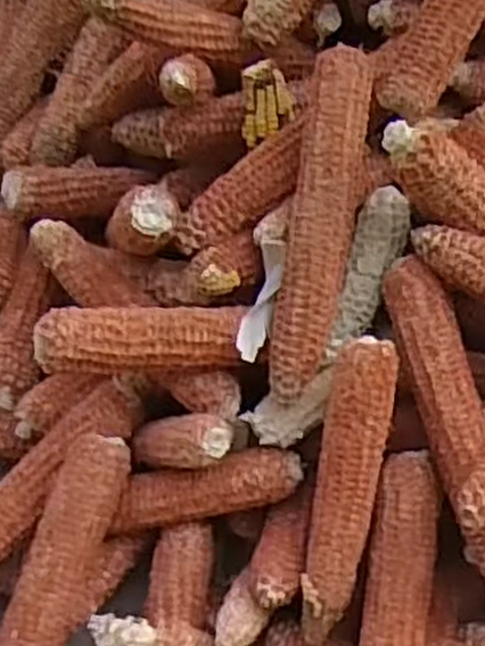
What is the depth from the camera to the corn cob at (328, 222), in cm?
45.7
